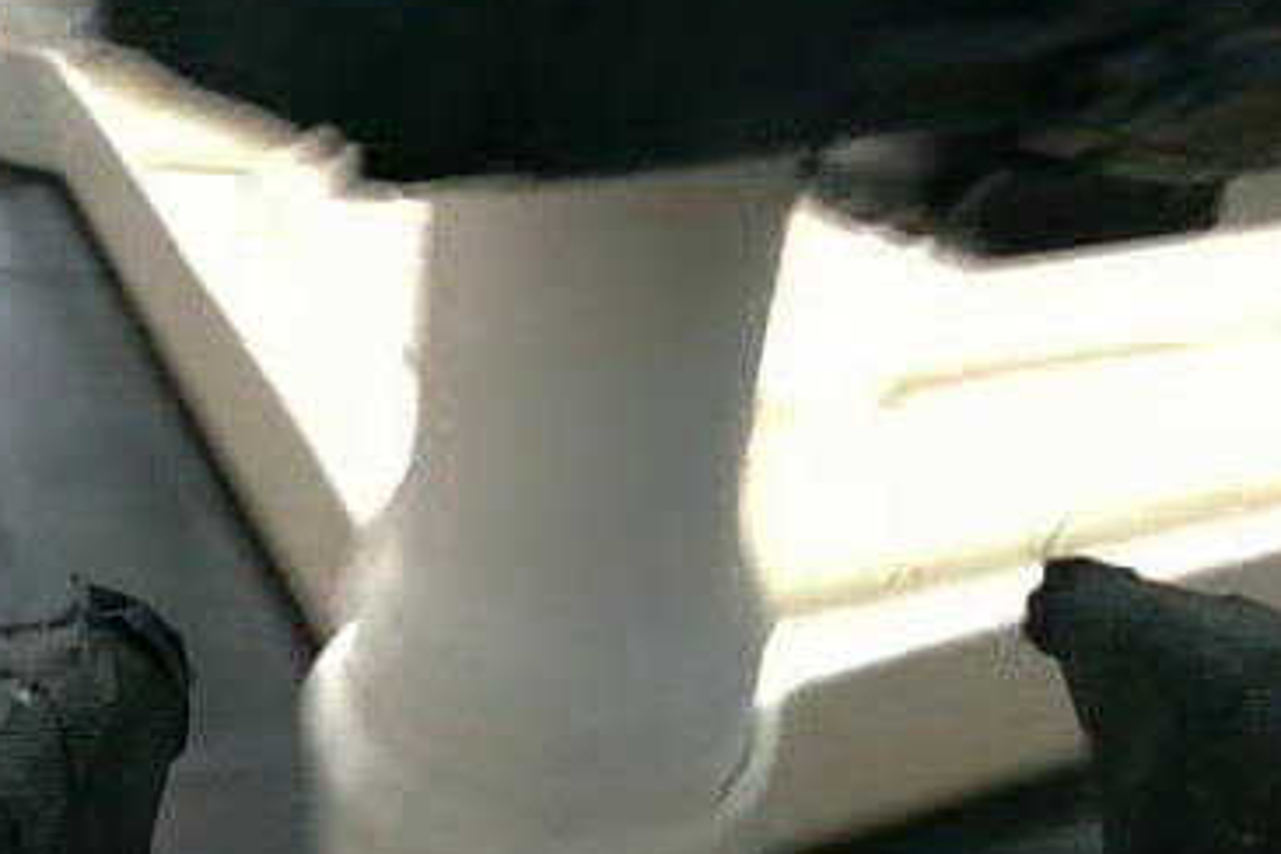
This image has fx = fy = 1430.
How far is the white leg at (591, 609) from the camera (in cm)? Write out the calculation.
Actual size ~ 4.8 cm
Endpoints: (352, 598), (768, 618)
Size in pixels = sqrt((768 - 352)**2 + (618 - 598)**2) = 416 px
Distance = focal length * actual size / size in pixels = 1430 * 4.8 / 416 = 16.5 cm
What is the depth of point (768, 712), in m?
0.170
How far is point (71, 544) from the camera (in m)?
0.264
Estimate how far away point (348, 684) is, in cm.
17.1
